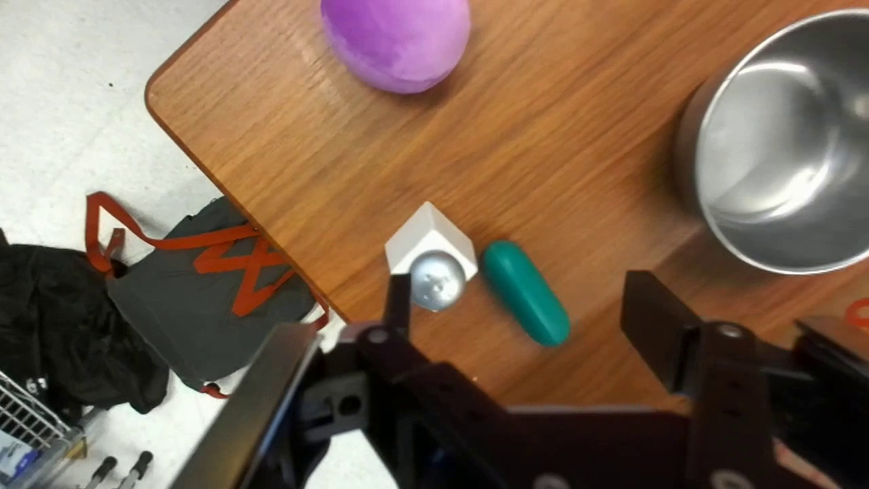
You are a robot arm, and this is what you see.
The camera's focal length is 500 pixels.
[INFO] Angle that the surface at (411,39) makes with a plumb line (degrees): 76
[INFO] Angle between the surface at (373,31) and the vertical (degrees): 73
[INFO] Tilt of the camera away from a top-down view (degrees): 14
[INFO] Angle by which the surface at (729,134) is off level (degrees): 3
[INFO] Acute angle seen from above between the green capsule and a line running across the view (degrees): 51
